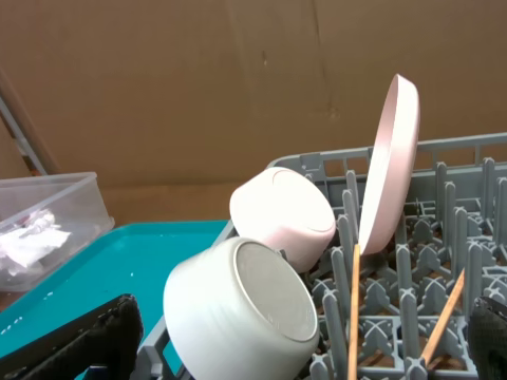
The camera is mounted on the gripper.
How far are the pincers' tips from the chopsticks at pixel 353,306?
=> 200 millimetres.
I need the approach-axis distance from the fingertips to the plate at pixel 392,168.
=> 182 millimetres.
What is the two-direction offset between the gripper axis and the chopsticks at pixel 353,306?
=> Right by 40 millimetres, down by 134 millimetres.
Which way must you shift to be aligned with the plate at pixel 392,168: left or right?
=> Right.
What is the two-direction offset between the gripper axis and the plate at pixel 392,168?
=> Right by 69 millimetres, down by 27 millimetres.
